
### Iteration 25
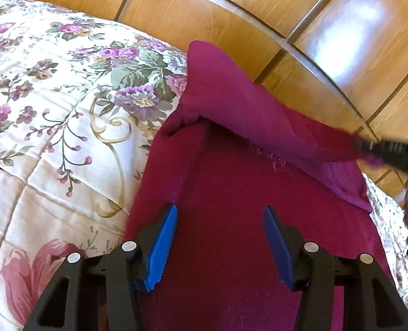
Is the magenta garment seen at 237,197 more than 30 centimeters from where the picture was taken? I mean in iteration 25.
no

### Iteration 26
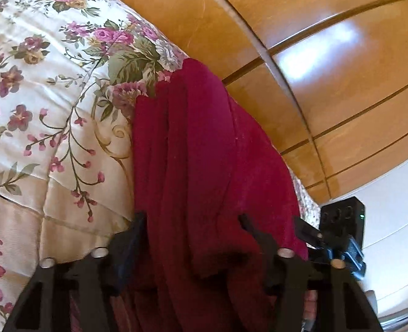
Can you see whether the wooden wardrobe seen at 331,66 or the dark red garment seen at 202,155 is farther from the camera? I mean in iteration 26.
The wooden wardrobe is deeper.
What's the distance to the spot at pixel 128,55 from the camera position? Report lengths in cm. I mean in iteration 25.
It's about 21.3 centimeters away.
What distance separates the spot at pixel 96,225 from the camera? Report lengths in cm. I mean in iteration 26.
8.9 centimeters.
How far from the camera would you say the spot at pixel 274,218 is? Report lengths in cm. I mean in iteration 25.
10.0 centimeters.
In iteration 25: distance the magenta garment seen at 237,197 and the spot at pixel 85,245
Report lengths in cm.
I'd say 11.5 centimeters.
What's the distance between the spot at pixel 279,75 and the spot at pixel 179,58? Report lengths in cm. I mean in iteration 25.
It comes to 27.6 centimeters.
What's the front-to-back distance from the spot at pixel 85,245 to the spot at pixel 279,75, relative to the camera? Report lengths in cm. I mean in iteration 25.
34.7 centimeters more distance.
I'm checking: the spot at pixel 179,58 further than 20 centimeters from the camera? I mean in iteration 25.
yes
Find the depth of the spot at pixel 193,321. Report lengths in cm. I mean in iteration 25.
It's roughly 8.0 centimeters from the lens.
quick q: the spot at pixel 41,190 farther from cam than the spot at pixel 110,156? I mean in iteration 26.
no
